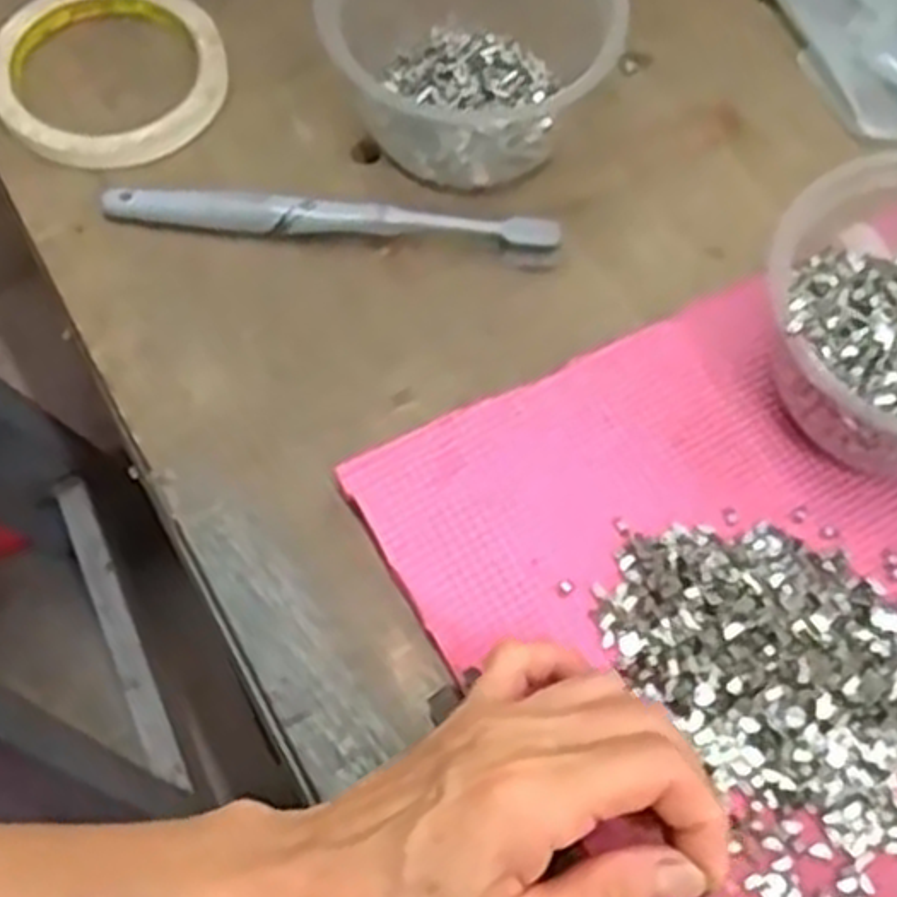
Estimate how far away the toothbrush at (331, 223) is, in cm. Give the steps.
Opposite edges: (100, 202), (563, 240)
Real size across the view ≈ 18.4 cm
Apparent size = √((563 − 100)² + (240 − 202)²) = 465 px
Focal length ≈ 1190 px
Distance from the camera = focal length × real size / apparent size = 1190 × 18.4 / 465 = 47.1 cm
